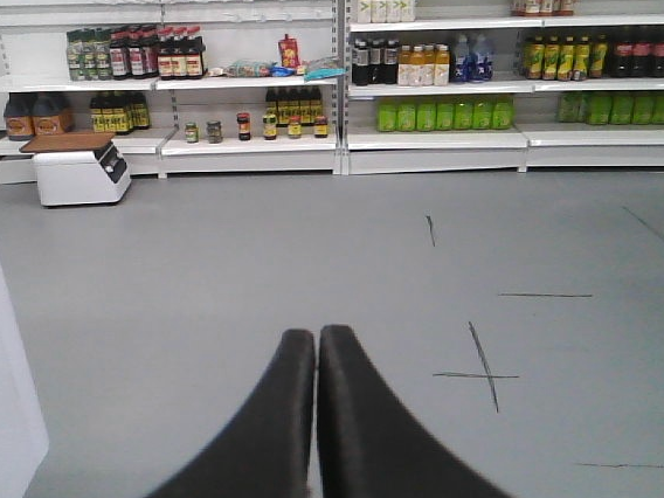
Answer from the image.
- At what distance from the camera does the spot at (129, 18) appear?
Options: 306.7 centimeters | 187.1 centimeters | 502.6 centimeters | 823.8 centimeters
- 306.7 centimeters
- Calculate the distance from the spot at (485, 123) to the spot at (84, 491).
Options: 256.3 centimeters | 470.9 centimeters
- 256.3 centimeters
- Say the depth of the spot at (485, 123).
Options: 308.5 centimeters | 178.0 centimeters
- 308.5 centimeters
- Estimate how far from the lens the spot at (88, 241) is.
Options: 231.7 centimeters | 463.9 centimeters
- 231.7 centimeters
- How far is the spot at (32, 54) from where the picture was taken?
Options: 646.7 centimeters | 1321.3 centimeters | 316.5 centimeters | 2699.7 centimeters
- 316.5 centimeters
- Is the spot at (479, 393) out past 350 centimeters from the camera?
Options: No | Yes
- No
